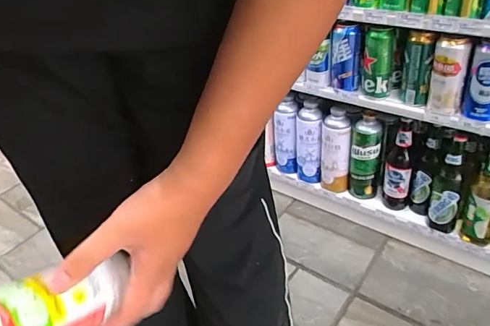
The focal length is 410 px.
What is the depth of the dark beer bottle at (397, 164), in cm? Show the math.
Endpoints: (403, 118), (394, 210)
Physical size: about 23.4 cm
Size in the image = sqrt((403 - 394)^2 + (210 - 118)^2) = 92 px
Distance = focal length * physical size / size in the image = 410 * 23.4 / 92 = 104.3 cm
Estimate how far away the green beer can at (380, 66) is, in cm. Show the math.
Endpoints: (381, 27), (374, 97)
Physical size: about 16.0 cm
Size in the image = sqrt((381 - 374)^2 + (97 - 27)^2) = 70 px
Distance = focal length * physical size / size in the image = 410 * 16.0 / 70 = 93.7 cm
